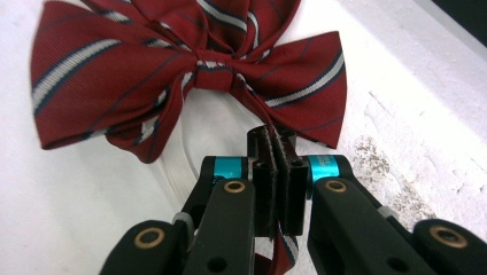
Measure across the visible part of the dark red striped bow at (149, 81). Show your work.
Physical span ≈ 12.4 cm
Endpoints: (32, 81), (345, 81)
Span in pixels = 345 − 32 = 313 px
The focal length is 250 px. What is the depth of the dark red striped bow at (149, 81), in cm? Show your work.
Distance = focal length × physical span / span in pixels = 250 × 12.4 / 313 = 9.9 cm
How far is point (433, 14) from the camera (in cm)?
13.2
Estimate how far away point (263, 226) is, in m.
0.082
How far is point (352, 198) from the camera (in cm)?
6.4
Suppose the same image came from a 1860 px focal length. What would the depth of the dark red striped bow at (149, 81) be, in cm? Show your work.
Distance = focal length × physical span / span in pixels = 1860 × 12.4 / 313 = 73.7 cm
